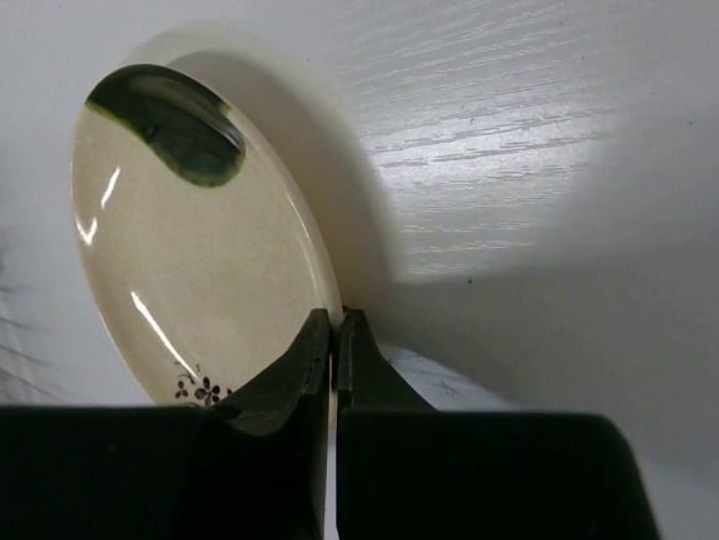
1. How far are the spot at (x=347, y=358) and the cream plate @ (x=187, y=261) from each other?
The spot at (x=347, y=358) and the cream plate @ (x=187, y=261) are 115 mm apart.
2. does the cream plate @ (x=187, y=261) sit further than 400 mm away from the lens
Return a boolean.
false
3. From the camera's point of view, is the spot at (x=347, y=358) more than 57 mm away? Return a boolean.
true
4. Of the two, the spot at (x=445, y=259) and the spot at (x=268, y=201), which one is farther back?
In terms of distance to the camera, between the spot at (x=445, y=259) and the spot at (x=268, y=201) the larger belongs to the spot at (x=268, y=201).
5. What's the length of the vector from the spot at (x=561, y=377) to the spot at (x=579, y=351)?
The direct distance between the spot at (x=561, y=377) and the spot at (x=579, y=351) works out to 9 mm.
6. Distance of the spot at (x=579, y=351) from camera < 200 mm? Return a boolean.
true
